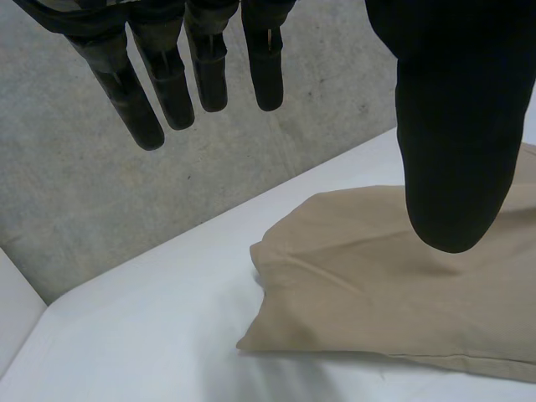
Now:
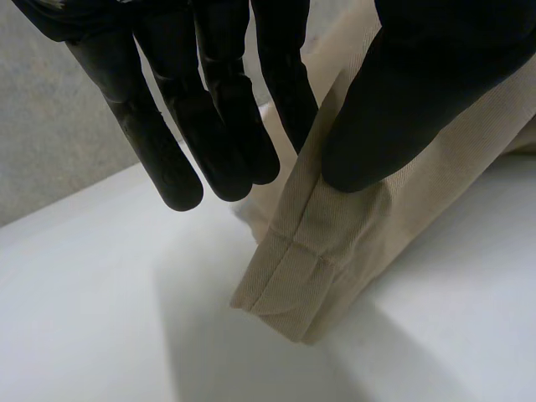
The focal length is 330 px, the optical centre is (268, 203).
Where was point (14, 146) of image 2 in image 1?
[108, 210]
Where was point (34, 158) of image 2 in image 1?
[123, 219]
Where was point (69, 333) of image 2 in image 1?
[171, 389]
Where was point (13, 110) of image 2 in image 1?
[110, 181]
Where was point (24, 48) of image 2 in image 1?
[122, 131]
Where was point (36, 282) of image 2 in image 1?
[135, 337]
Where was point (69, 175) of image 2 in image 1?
[149, 233]
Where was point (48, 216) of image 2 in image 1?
[134, 271]
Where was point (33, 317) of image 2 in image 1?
[139, 371]
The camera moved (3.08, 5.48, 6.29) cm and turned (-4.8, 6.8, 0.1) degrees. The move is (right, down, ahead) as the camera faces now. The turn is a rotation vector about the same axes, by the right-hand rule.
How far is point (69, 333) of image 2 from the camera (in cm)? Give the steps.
Match in image 1: (171, 389)
Lens distortion: small
With the camera's turn undone = (171, 389) rotated by (4.8, -6.8, -0.1) degrees = (132, 361)
Disparity in x = 132 - 69 = 63 px
Pixels from centre = 132 - 268 = -136 px
Depth = (focal length * move right - pixels from centre * move ahead) / disparity = (330 * 3.08 - (-136) * 6.29) / 63 = (1016.4 - (-855.44)) / 63 = 1871.84 / 63 = 29.7 cm
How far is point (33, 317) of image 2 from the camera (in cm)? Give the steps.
Match in image 1: (139, 371)
Lens distortion: small
With the camera's turn undone = (139, 371) rotated by (4.8, -6.8, -0.1) degrees = (98, 346)
Disparity in x = 98 - 33 = 65 px
Pixels from centre = 98 - 268 = -170 px
Depth = (focal length * move right - pixels from centre * move ahead) / disparity = (330 * 3.08 - (-170) * 6.29) / 65 = (1016.4 - (-1069.3)) / 65 = 2085.7 / 65 = 32.1 cm
